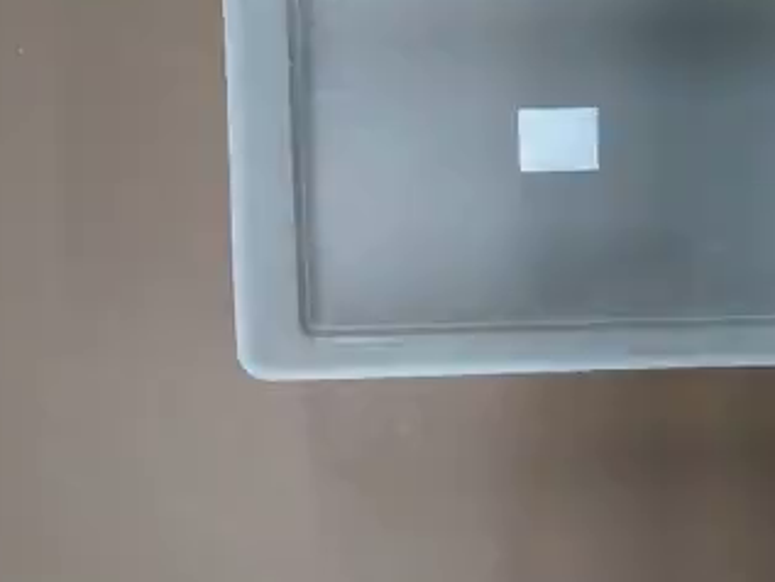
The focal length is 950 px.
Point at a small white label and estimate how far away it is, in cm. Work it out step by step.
Location: (556, 140)
Edges: (519, 140), (597, 140)
Size in the image = 597 - 519 = 78 px
Actual size ~ 4.5 cm
Depth = focal length * actual size / size in the image = 950 * 4.5 / 78 = 54.8 cm
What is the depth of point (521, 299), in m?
0.558
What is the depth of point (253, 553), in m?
0.564
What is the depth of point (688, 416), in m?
0.559
